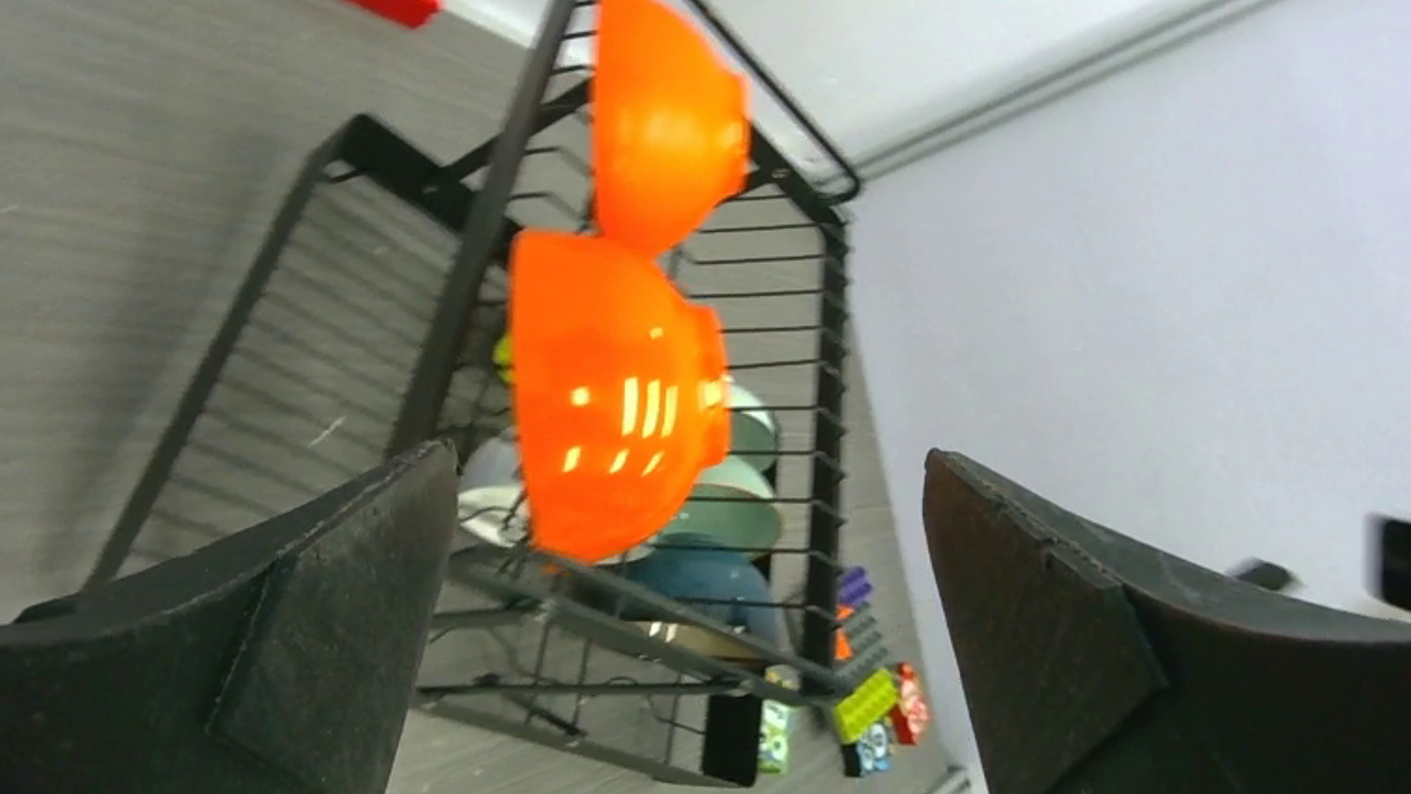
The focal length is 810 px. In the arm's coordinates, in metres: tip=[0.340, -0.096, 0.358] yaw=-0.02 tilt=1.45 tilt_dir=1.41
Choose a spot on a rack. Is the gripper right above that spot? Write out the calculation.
Rack: pixel (532, 609)
Spot straight below the gripper: (88, 645)
Gap right in the image: about 0.048 m
Gap up in the image: about -0.008 m (measured in the arm's xy plane; from this camera angle, the point appears above the landing spot)
Image right, in the arm's axes = (cos(yaw), sin(yaw)) = (cos(-0.02), sin(-0.02)) = (1.000, -0.020)
Image up, in the arm's axes = (-sin(yaw), cos(yaw)) = (0.020, 1.000)
Move = gap right * image right + gap up * image up = 0.048 * (1.000, -0.020) + (-0.008) * (0.020, 1.000) = (0.048, -0.009) m
Goal = tip + move = (0.340, -0.096) + (0.048, -0.009) = (0.388, -0.105) m
Length of the move = sqrt(0.048^2 + (-0.009)^2) = 0.049 m
Lined up (within 0.02 m)? 0.049 >= 0.02, so no
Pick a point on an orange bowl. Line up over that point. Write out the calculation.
Orange bowl: pixel (669, 118)
Spot straight below the gripper: (88, 645)
Gap right in the image: about 0.053 m
Gap up in the image: about 0.159 m
Image right, in the arm's axes = (cos(yaw), sin(yaw)) = (cos(-0.02), sin(-0.02)) = (1.000, -0.020)
Image up, in the arm's axes = (-sin(yaw), cos(yaw)) = (0.020, 1.000)
Move = gap right * image right + gap up * image up = 0.053 * (1.000, -0.020) + 0.159 * (0.020, 1.000) = (0.056, 0.158) m
Goal = tip + move = (0.340, -0.096) + (0.056, 0.158) = (0.396, 0.062) m
Length of the move = sqrt(0.056^2 + 0.158^2) = 0.168 m
Already lined up (within 0.02 m)? 0.168 >= 0.02, so no
